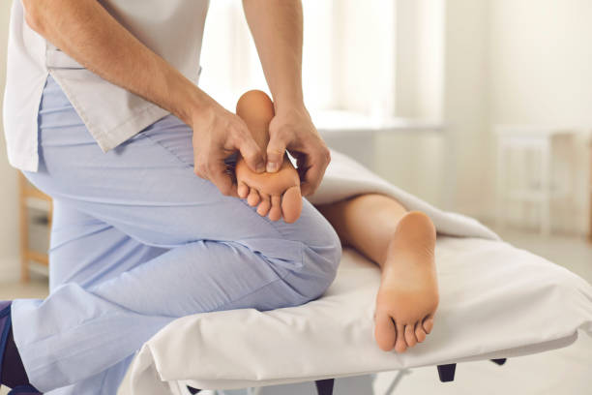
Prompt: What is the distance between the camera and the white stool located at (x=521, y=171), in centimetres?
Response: 457.2 centimetres.

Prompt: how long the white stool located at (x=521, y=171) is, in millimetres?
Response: 460 millimetres.

